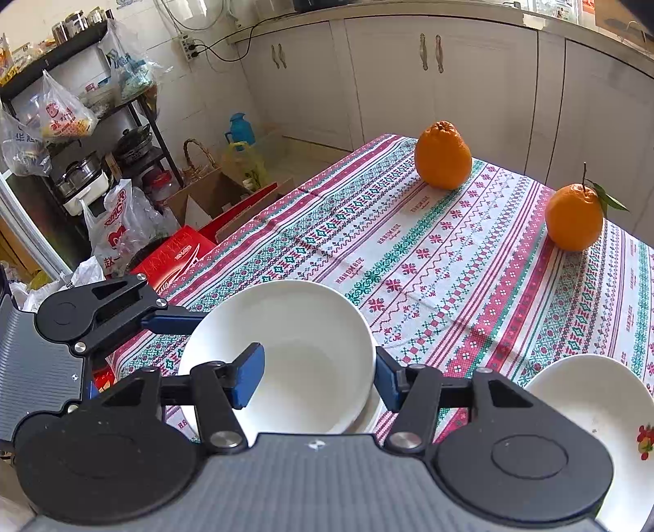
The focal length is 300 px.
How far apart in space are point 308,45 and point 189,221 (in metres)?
0.961

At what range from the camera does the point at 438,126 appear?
333 millimetres

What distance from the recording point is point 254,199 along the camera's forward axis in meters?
0.863

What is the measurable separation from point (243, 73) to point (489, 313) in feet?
6.207

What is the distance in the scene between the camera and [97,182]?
994 mm

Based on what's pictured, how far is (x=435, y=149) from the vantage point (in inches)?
13.41

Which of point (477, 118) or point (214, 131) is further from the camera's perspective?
point (214, 131)

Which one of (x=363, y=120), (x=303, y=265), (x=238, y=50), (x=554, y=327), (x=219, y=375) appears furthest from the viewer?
(x=238, y=50)

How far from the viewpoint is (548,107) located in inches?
23.80

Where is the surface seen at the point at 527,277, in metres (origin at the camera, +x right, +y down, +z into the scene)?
(0.227, -0.004, 0.273)

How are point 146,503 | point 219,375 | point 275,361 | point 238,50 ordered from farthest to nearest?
1. point 238,50
2. point 275,361
3. point 219,375
4. point 146,503

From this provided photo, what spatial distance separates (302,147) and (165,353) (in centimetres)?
160.8

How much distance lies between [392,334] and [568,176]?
37.45 inches

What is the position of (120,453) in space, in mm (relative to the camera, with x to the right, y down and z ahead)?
(-40, 35, 45)

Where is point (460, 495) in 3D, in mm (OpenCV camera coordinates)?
(25, 37, 38)

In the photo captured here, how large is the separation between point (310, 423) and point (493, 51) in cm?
105.8

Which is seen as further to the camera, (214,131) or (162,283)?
(214,131)

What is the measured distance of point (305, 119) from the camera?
4.912 feet

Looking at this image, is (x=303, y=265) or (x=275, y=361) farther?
(x=303, y=265)

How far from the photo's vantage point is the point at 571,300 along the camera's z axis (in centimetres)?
24.0

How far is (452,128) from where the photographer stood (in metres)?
0.326

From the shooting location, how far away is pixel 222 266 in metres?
0.369

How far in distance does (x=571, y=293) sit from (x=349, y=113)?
4.232 ft
